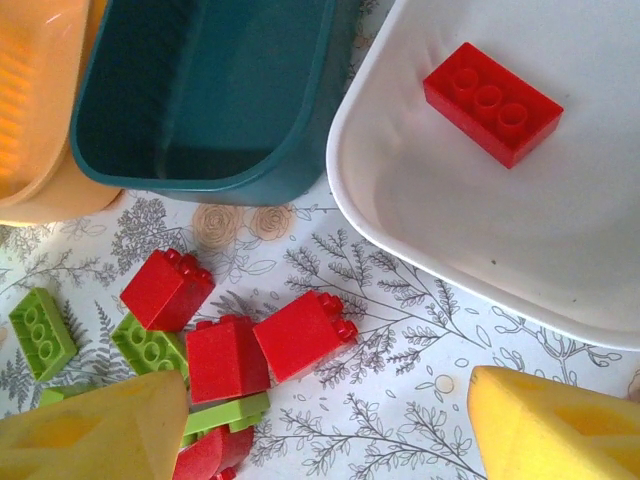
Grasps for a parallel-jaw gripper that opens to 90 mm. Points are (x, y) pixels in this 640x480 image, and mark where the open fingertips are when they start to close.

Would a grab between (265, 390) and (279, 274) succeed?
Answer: No

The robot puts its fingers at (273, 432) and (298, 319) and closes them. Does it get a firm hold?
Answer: No

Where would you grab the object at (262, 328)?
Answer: [[293, 291], [340, 379]]

